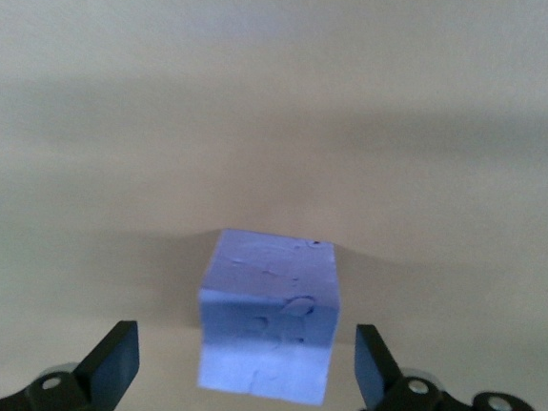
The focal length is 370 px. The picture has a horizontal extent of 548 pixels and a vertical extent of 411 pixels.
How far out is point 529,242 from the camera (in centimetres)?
19.9

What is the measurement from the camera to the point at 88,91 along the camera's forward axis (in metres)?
0.179

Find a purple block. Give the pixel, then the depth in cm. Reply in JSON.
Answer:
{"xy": [268, 323], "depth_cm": 15.9}

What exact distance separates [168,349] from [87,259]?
3.25 inches

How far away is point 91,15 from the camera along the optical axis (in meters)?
0.164

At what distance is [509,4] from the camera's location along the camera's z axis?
0.152 metres

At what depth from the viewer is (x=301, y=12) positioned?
0.158 meters

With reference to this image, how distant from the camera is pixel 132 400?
0.914 feet

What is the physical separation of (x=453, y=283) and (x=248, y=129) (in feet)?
0.479

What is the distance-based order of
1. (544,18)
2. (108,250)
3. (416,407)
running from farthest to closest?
(108,250)
(544,18)
(416,407)

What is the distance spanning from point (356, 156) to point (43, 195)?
0.175m

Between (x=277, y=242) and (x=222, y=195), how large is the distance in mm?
39

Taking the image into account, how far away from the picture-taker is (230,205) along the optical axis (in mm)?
201

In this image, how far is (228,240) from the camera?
0.639 ft

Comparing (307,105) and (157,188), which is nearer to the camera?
(307,105)

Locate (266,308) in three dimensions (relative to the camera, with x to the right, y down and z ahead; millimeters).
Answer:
(-3, 44, 156)

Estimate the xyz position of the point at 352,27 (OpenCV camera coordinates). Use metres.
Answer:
(0.034, -0.077, 0.159)

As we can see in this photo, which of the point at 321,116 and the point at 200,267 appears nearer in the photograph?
the point at 321,116
